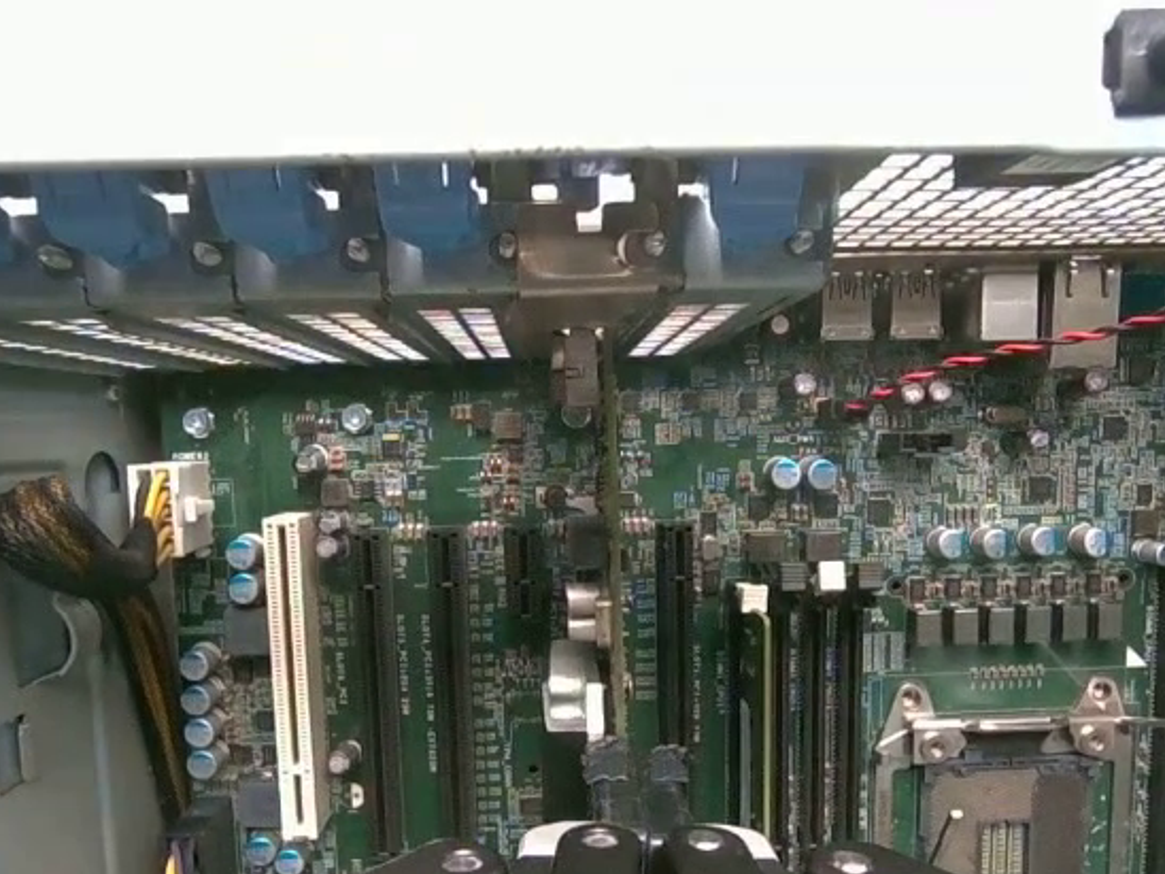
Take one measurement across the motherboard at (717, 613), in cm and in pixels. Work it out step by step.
Actual span ≈ 27.5 cm
Edge pixels: (178, 599), (1158, 625)
Span in the image = √((1158 - 178)² + (625 - 599)²) = 980 px
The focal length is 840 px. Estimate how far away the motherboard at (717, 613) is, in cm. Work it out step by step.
Distance from the camera = focal length × actual span / span in the image = 840 × 27.5 / 980 = 23.6 cm
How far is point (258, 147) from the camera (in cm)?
7.4
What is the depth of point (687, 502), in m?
0.229
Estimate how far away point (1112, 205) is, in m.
0.154
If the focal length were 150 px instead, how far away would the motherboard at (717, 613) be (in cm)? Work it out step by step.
Distance from the camera = focal length × actual span / span in the image = 150 × 27.5 / 980 = 4.2 cm
